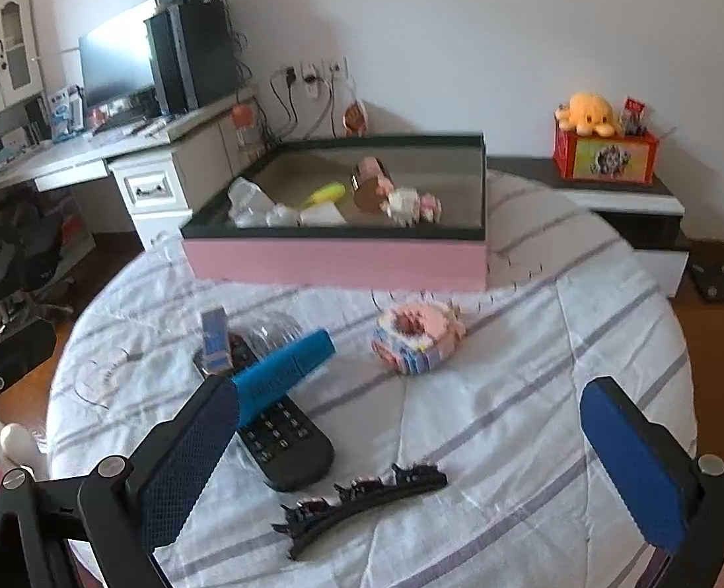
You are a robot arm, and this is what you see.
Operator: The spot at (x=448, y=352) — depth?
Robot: 10.3 in
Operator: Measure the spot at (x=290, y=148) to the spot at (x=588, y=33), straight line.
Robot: 45.0 in
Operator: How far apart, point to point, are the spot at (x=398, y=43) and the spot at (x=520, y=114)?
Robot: 19.2 in
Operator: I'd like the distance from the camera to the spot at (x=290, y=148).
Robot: 20.7 in
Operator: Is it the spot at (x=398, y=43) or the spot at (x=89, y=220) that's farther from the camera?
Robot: the spot at (x=89, y=220)
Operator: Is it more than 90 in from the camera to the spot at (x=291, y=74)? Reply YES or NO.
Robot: NO
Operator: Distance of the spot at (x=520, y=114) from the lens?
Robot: 48.0 in
